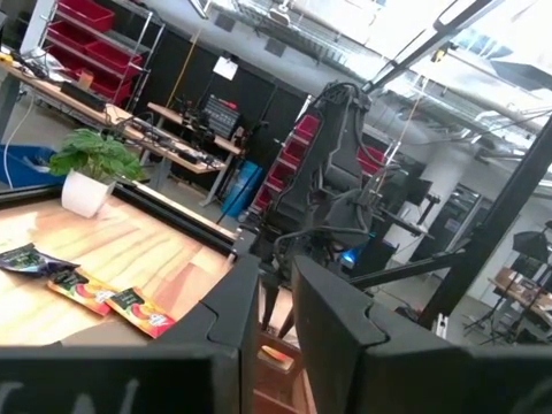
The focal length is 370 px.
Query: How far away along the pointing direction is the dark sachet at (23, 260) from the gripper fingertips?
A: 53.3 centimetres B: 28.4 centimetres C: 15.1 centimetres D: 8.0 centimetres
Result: B
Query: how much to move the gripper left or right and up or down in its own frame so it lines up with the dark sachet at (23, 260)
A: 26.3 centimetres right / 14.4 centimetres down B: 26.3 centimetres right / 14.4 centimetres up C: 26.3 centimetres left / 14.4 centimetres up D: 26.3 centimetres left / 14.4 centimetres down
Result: D
